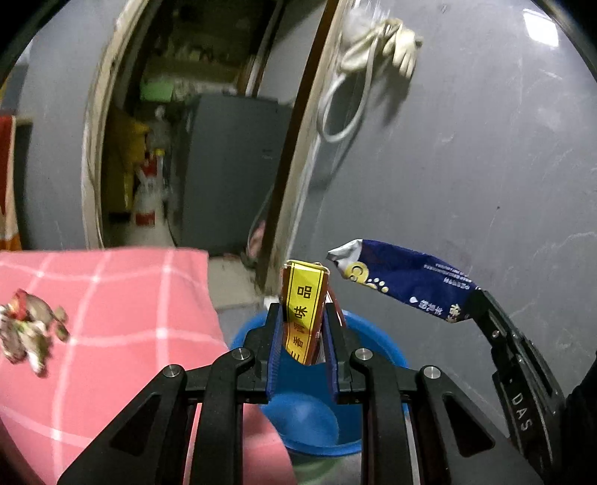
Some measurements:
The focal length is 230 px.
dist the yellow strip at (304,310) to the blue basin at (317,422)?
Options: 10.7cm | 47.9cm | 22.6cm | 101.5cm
47.9cm
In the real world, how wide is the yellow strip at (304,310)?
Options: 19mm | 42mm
19mm
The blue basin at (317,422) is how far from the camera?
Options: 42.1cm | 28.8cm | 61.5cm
42.1cm
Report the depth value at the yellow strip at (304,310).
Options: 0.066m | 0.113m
0.113m
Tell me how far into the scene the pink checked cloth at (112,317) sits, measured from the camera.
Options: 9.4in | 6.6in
6.6in
